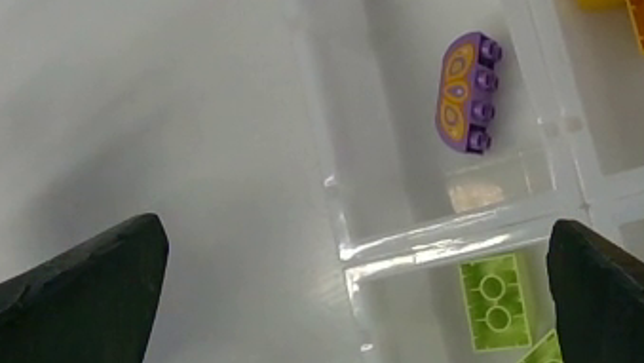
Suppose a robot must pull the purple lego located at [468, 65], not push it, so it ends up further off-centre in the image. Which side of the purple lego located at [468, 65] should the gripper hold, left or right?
Right.
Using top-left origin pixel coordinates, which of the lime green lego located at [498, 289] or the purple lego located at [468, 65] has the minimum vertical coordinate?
The purple lego.
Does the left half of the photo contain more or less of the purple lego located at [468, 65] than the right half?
Less.
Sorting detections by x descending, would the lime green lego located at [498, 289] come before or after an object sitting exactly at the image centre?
Before.
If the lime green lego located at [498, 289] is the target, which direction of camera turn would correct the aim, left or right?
Right.
